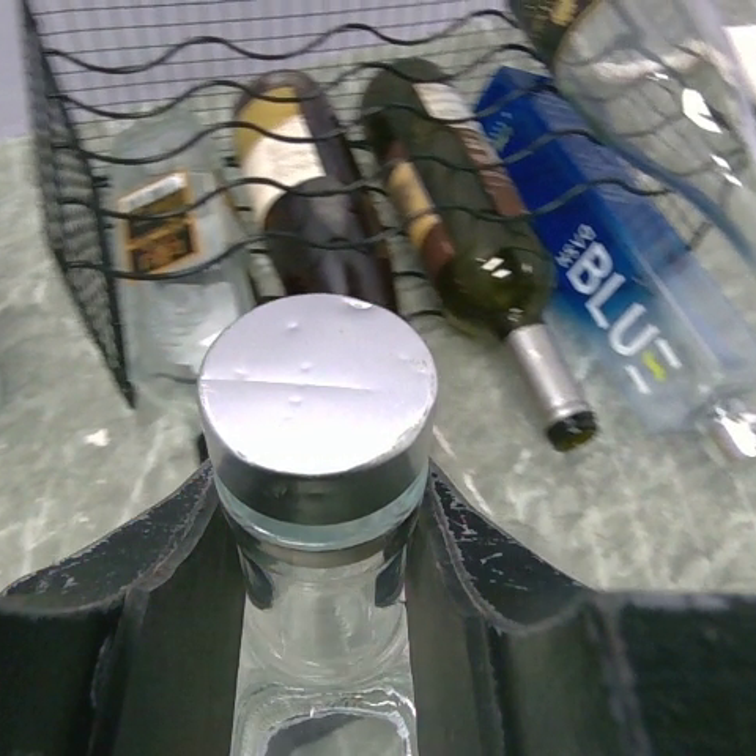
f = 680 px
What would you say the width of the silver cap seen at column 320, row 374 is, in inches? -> 1.2 in
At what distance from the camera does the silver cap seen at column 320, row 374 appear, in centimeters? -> 9.3 cm
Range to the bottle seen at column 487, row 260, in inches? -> 15.5 in
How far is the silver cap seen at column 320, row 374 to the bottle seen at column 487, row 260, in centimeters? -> 31.9 cm
